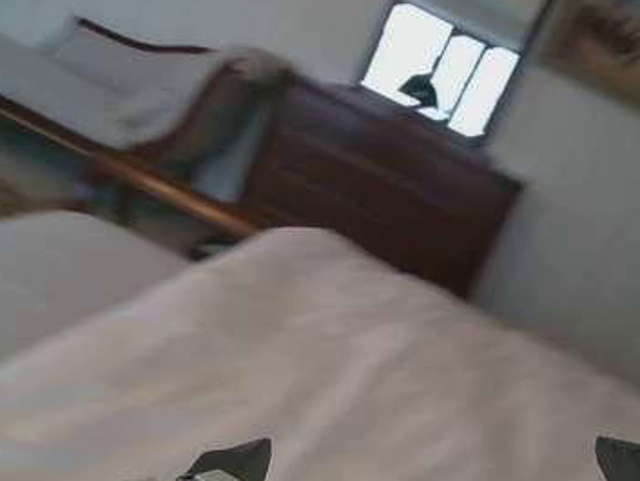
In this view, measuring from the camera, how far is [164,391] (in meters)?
0.757

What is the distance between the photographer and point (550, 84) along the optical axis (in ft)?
11.035

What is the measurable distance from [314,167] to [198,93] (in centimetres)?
58.0

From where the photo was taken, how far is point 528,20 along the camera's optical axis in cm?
333.6

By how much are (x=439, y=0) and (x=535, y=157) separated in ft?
2.843

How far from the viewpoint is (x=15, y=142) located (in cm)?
347.6

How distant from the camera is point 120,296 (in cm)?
137.5

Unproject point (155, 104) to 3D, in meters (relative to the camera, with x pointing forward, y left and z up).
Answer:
(3.148, 0.683, 0.568)

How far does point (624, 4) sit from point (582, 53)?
280 millimetres

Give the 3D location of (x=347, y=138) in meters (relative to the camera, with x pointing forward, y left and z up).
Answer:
(3.159, -0.127, 0.439)

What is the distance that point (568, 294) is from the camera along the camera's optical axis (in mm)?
3489

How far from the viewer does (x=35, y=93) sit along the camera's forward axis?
3067 mm

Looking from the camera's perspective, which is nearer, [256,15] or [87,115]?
[87,115]

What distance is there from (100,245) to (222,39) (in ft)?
7.589

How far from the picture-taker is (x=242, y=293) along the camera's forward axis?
1.126 meters

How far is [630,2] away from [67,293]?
2934 millimetres

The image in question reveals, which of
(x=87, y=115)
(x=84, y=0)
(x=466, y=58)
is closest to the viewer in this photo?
(x=87, y=115)

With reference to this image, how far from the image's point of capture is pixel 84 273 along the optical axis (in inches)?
55.57

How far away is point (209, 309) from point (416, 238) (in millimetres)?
2242

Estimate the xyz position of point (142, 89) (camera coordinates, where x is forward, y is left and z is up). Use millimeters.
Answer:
(3543, 827, 706)

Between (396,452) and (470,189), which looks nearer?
(396,452)

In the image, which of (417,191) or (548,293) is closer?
(417,191)

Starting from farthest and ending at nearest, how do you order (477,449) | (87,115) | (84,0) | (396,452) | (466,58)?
(84,0) → (466,58) → (87,115) → (477,449) → (396,452)
